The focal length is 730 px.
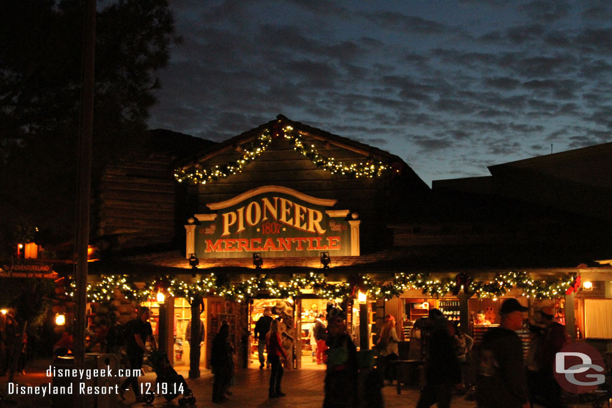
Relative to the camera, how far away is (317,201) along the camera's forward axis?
19.7 metres

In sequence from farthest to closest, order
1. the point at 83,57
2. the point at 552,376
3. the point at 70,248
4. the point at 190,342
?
1. the point at 70,248
2. the point at 190,342
3. the point at 83,57
4. the point at 552,376

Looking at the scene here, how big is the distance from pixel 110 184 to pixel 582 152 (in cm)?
1590

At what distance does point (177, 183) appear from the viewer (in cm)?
2277

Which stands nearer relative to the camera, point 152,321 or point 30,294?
point 30,294

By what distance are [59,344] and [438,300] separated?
10.6 m

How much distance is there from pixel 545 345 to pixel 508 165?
18.8 metres

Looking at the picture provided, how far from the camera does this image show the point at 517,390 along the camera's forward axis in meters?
6.93

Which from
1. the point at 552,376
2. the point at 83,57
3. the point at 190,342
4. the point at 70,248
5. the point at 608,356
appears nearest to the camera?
the point at 552,376

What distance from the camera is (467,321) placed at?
17.3 metres

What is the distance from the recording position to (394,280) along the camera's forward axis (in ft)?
57.9

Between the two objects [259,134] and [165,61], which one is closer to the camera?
[165,61]

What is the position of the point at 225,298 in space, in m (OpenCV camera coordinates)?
(-2.20, 2.60, 19.95)

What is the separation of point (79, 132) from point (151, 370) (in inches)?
401

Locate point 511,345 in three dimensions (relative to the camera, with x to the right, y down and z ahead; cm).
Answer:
(198, 137, 702)

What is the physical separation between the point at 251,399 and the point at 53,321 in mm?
12717

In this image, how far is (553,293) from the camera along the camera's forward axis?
16703mm

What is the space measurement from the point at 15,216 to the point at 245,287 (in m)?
6.36

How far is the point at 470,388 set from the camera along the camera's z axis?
1566 centimetres

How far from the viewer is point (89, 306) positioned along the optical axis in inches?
821

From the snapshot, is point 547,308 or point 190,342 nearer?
point 547,308

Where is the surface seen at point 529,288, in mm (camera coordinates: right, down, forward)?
(5184, 1971, 16906)

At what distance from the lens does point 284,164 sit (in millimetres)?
20578
